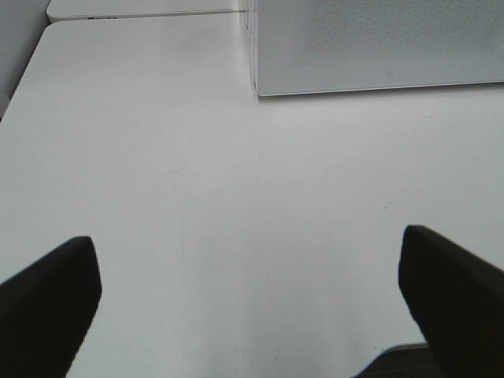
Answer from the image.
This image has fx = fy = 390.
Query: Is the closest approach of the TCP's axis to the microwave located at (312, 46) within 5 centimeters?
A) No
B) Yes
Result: A
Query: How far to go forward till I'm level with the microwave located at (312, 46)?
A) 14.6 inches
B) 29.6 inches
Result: A
